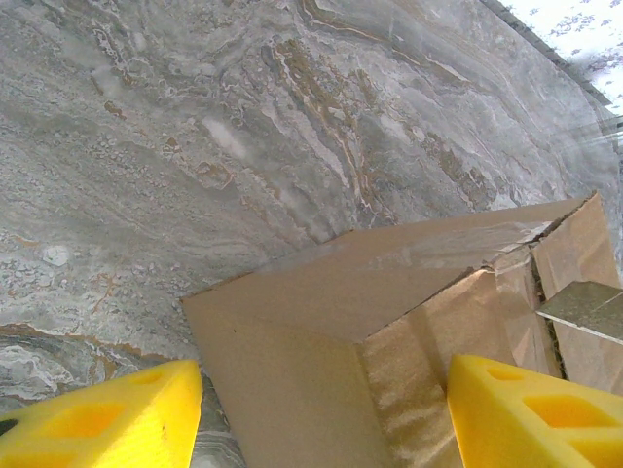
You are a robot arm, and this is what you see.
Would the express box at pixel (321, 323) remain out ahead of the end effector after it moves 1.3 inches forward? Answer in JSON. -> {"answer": false}
